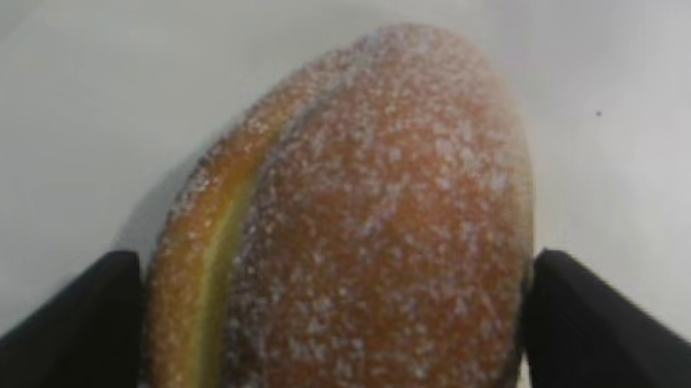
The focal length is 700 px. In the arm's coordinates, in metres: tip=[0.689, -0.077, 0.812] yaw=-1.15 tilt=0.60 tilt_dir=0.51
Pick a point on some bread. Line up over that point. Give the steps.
Bread: pixel (341, 265)
Going straight down, the gripper lands at: (336, 302)
Gap right in the image ≈ 0.002 m
Gap up in the image ≈ 0.006 m
Image right, in the arm's axes = (cos(yaw), sin(yaw)) = (cos(-1.15), sin(-1.15)) = (0.408, -0.913)
Image up, in the arm's axes = (-sin(yaw), cos(yaw)) = (0.913, 0.408)
Move = gap right · image right + gap up · image up = 0.002 · (0.408, -0.913) + 0.006 · (0.913, 0.408) = (0.006, 0.001) m
Target = tip + move = (0.689, -0.077) + (0.006, 0.001) = (0.695, -0.076) m
Distance to move = √(0.006² + 0.001²) = 0.006 m
Lined up already (within 0.02 m)? 0.006 < 0.02, so yes
